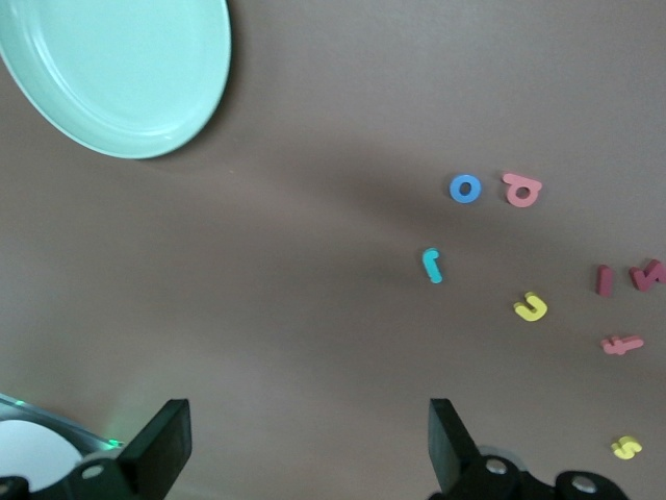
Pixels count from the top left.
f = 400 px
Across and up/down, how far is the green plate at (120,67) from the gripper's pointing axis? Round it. left: 17 cm / up: 20 cm
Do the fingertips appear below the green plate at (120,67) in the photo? yes
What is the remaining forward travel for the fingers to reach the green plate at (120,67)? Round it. 19 cm
